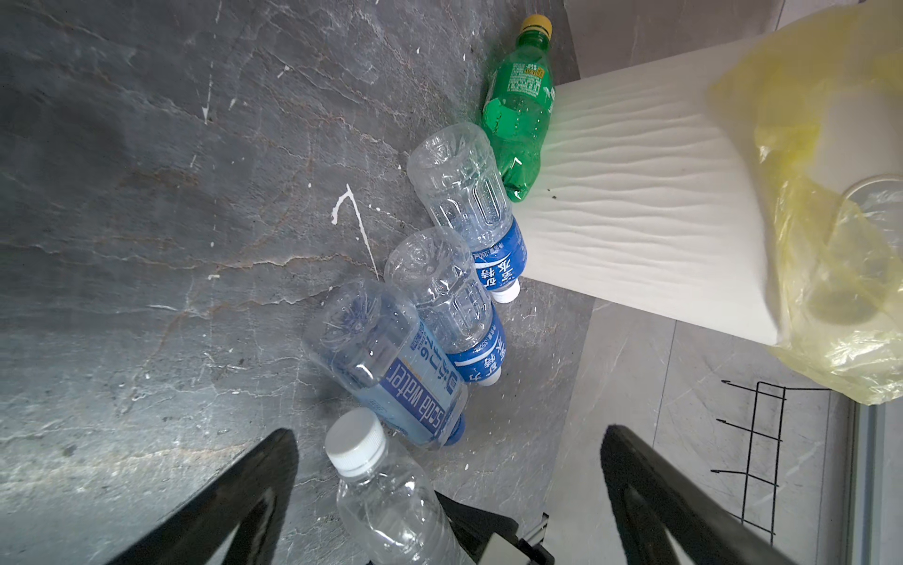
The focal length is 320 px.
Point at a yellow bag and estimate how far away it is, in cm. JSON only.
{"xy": [813, 210], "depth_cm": 19.0}
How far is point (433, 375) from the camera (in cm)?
20.5
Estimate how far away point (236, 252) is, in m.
0.157
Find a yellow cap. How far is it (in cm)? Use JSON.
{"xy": [537, 22], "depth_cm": 29.1}
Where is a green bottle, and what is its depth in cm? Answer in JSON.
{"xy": [518, 104], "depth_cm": 26.1}
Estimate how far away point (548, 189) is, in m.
0.300
